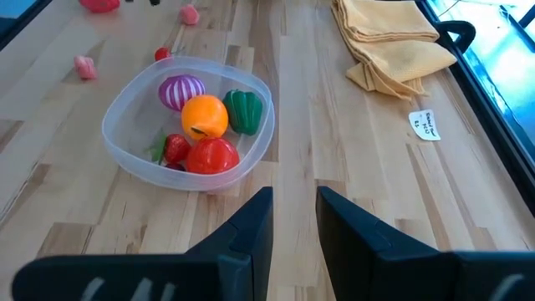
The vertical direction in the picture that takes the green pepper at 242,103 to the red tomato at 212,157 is down.
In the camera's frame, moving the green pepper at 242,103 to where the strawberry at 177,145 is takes 0.068 m left, 0.051 m down and 0.031 m back.
